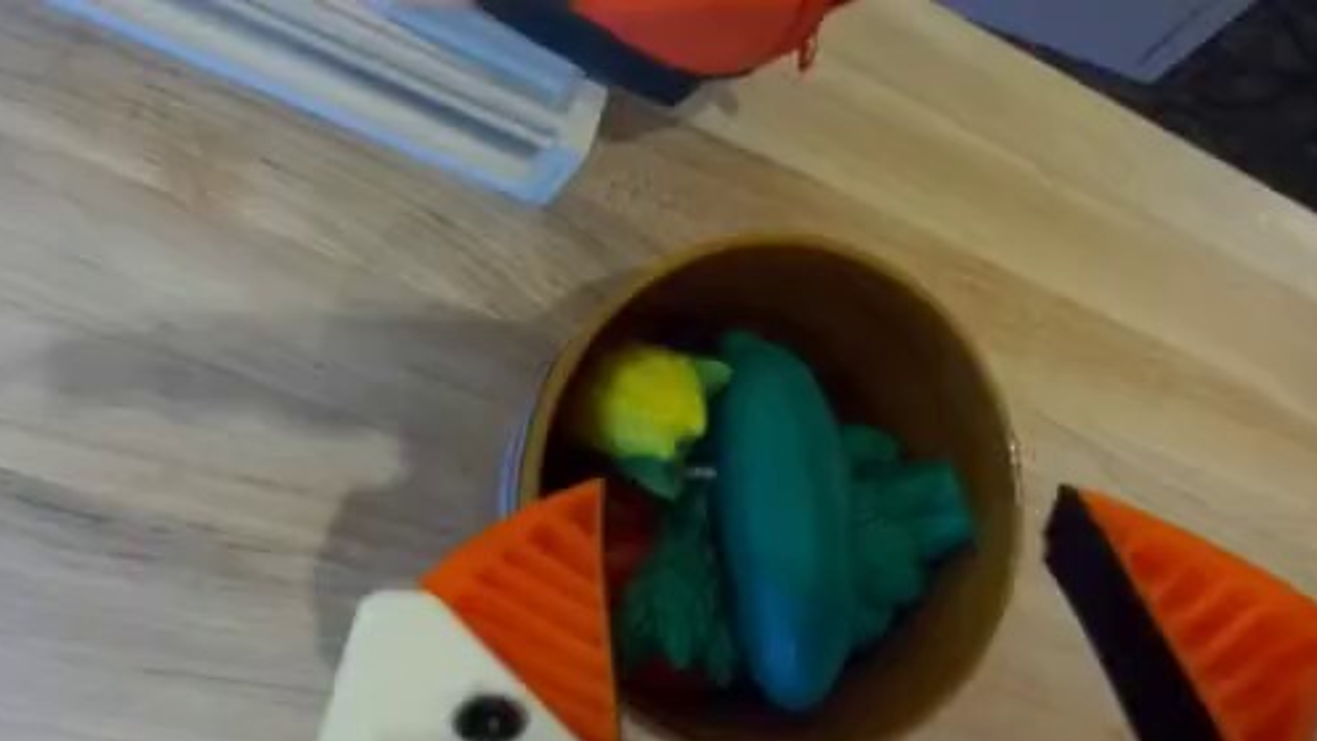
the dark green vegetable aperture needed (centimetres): 3.1
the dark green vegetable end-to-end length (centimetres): 9.3
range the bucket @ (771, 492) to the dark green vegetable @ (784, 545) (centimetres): 1.3
